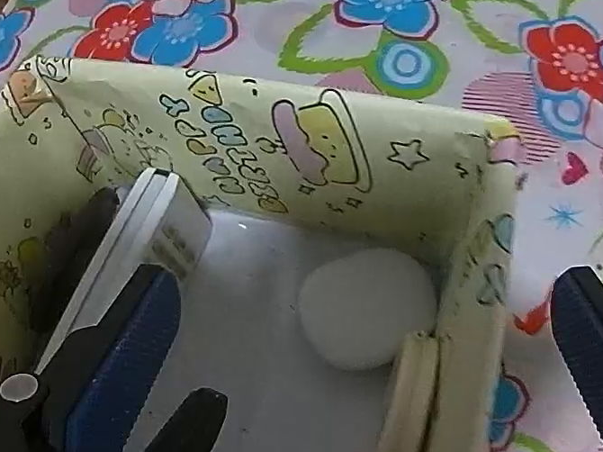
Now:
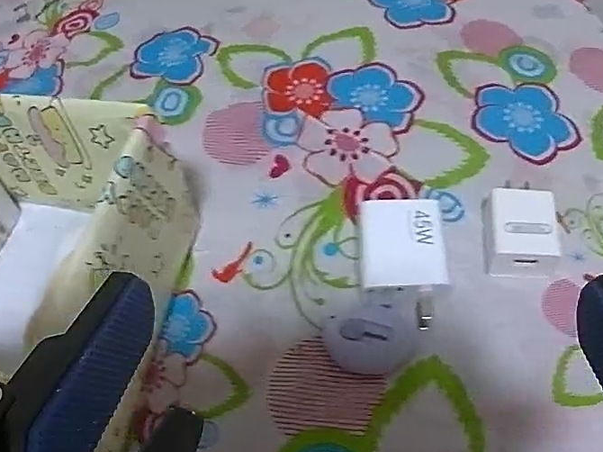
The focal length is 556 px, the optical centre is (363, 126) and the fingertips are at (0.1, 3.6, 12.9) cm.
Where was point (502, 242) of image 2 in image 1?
out of view
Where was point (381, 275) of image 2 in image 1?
out of view
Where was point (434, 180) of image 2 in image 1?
out of view
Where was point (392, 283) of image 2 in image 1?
out of view
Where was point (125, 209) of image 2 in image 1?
[497, 284]
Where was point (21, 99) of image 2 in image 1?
[260, 85]
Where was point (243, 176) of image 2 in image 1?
[530, 180]
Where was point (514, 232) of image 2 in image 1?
out of view
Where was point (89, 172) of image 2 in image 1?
[362, 195]
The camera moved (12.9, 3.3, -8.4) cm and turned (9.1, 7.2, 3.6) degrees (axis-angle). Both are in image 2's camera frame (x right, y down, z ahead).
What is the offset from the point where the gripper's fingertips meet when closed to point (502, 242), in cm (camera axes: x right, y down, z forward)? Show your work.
Match in image 1: out of view, so can't triangulate
Depth ≈ 28.7 cm
Right of the camera ≈ 7.5 cm
Down from the camera ≈ 6.2 cm
Offset = (right, down, depth) - fingertips = (7.5, 6.2, 28.7) - (0.1, 3.6, 12.9) = (7.4, 2.6, 15.8) cm
If I closed now, would that point be between the fingertips? no
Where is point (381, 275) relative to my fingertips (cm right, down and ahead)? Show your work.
Match in image 1: out of view, so can't triangulate
Depth ≈ 27.1 cm
Right of the camera ≈ 0.9 cm
Down from the camera ≈ 7.5 cm
Offset = (right, down, depth) - fingertips = (0.9, 7.5, 27.1) - (0.1, 3.6, 12.9) = (0.8, 3.9, 14.2) cm
If I closed now, would that point be between the fingertips? no
